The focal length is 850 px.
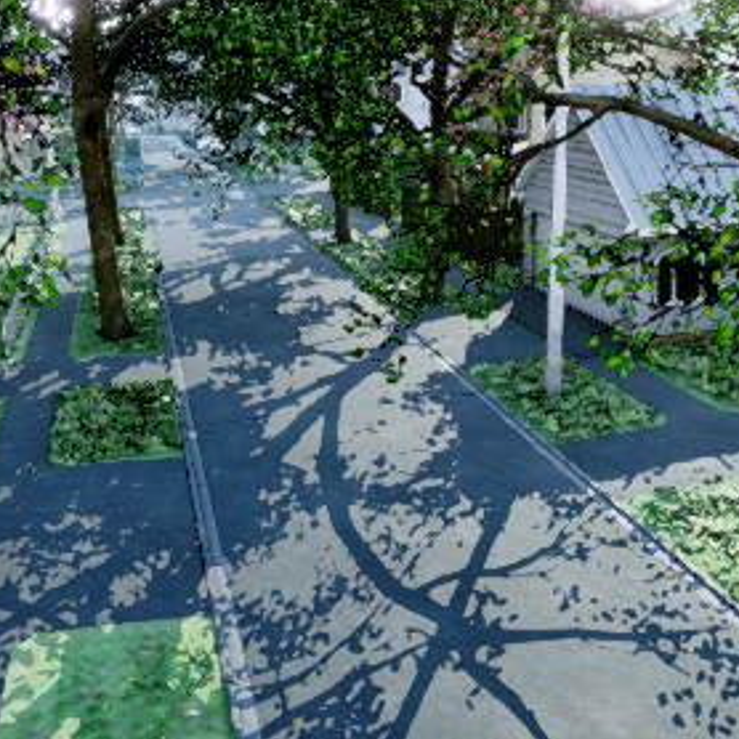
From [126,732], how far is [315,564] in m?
4.19

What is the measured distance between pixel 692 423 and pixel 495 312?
883 cm

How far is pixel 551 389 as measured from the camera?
19960mm

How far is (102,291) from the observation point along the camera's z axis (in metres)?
24.0

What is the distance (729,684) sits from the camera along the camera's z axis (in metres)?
11.4

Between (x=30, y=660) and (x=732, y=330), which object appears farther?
(x=30, y=660)

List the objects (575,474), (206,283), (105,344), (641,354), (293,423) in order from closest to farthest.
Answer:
(641,354) → (575,474) → (293,423) → (105,344) → (206,283)

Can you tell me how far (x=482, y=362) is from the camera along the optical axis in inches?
882

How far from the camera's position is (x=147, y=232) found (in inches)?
1622

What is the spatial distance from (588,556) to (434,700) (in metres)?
4.15

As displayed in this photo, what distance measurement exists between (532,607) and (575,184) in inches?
573

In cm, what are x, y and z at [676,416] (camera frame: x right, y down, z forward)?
(628, 85, 1887)

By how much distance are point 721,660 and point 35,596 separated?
31.0 feet

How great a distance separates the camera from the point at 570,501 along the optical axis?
15.7 metres

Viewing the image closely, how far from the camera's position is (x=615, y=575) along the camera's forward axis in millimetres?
13578

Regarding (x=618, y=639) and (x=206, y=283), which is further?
(x=206, y=283)

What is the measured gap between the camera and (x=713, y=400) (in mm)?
19675

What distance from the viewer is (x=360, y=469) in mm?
16806

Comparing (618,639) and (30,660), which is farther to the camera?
(618,639)

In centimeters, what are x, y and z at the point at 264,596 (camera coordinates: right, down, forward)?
(-164, 332, 1293)

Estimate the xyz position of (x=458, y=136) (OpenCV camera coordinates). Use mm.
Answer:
(4196, -11671, 41924)

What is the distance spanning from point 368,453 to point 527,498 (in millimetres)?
3335

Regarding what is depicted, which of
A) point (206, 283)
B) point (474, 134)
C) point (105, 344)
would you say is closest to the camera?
point (105, 344)
